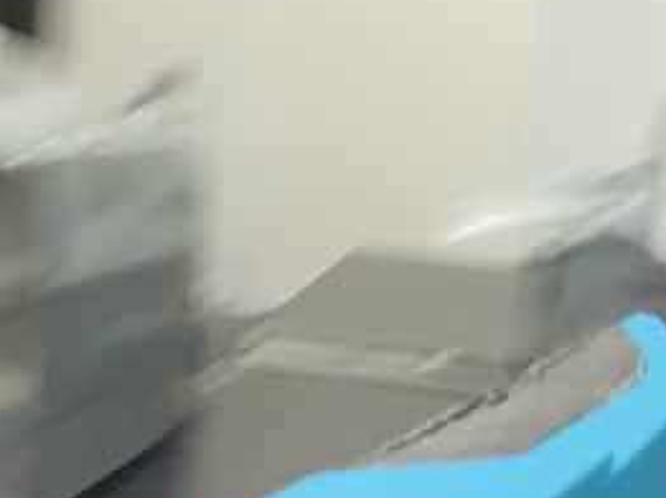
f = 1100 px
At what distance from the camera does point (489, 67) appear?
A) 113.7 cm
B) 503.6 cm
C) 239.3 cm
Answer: A
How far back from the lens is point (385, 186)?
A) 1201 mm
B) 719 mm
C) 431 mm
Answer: A
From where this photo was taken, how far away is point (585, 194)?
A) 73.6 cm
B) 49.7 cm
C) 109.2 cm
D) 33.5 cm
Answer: D
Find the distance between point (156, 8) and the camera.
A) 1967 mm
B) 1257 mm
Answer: B
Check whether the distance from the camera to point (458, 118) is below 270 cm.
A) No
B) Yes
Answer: B
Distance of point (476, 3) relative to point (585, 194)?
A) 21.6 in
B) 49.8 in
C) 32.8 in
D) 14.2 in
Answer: C
